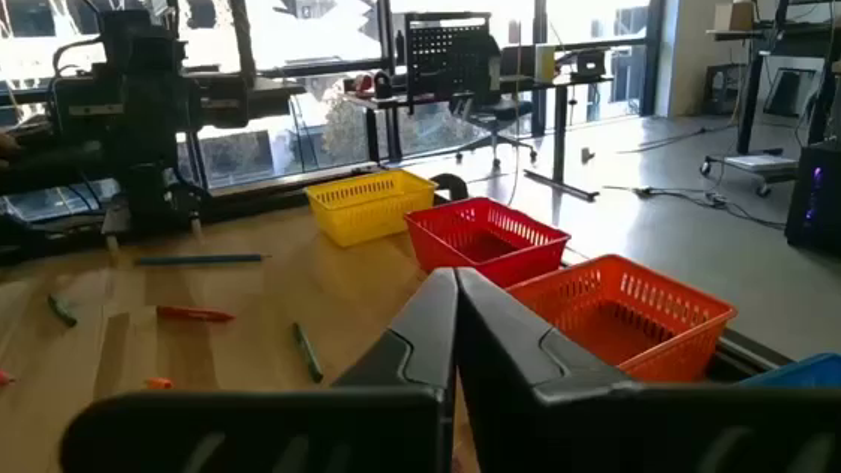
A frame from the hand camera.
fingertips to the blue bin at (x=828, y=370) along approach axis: 15.3 cm.
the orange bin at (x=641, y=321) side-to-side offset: 17.3 cm to the right.
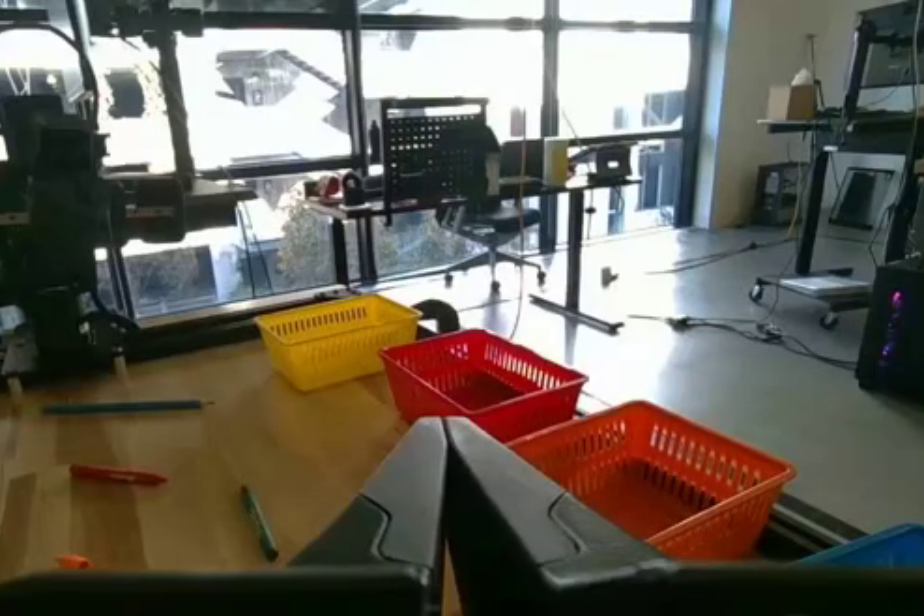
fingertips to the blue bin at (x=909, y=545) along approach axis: 15.3 cm.
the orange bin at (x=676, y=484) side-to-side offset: 17.3 cm to the right.
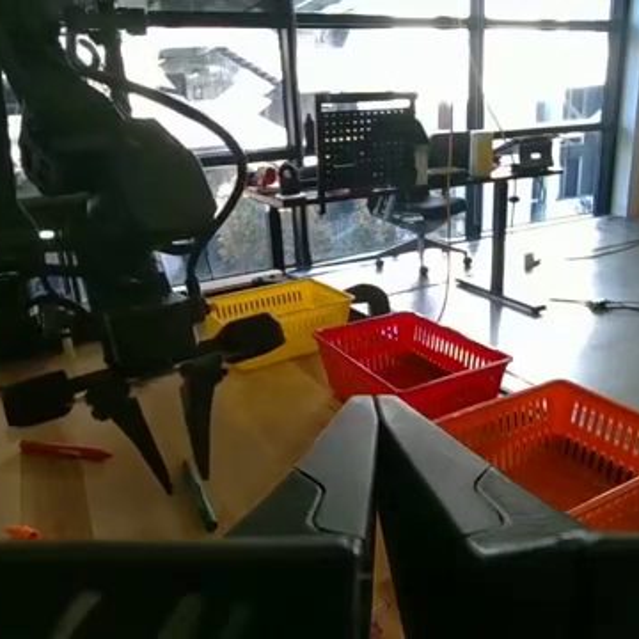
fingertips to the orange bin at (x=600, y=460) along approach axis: 23.5 cm.
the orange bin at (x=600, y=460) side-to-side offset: 17.6 cm to the right.
